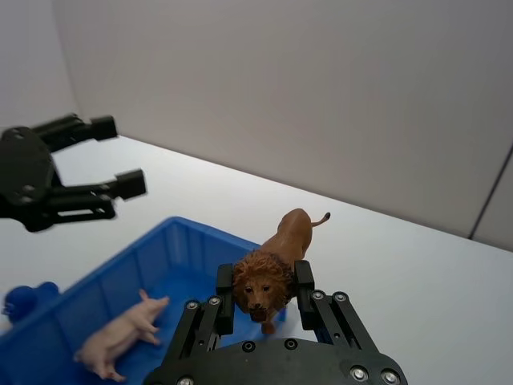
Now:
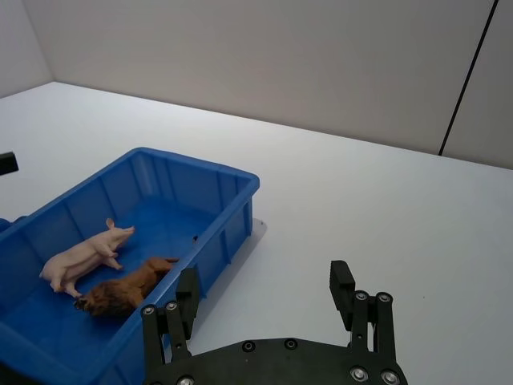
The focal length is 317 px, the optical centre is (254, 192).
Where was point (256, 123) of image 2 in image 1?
[282, 187]
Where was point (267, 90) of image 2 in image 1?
[295, 156]
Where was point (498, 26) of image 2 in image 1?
out of view
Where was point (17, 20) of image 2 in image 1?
[56, 68]
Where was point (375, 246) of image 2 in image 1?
[416, 344]
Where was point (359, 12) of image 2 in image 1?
[396, 97]
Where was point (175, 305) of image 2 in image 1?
on the gripper
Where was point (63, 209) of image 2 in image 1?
[96, 285]
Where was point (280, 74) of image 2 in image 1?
[311, 144]
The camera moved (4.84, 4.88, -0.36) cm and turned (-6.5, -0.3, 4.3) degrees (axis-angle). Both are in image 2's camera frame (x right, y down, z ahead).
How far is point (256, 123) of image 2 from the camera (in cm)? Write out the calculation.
Same point in image 1: (282, 187)
Lens distortion: small
Without the rotation = (282, 187) rotated by (6.5, 0.3, -4.3) degrees = (282, 149)
Disparity in x = 282 − 256 = 26 px
Pixels from centre = 282 − 254 = 28 px
Depth = (focal length × move right − pixels from centre × move ahead) ÷ disparity = (317 × 4.84 − 28 × (-0.36)) ÷ 26 = (1534.28 − (-10.08)) ÷ 26 = 1544.36 ÷ 26 = 59.4 cm
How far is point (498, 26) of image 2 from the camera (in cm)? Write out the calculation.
Same point in image 1: out of view, so can't triangulate
Depth by eye ≈ 37.9 cm
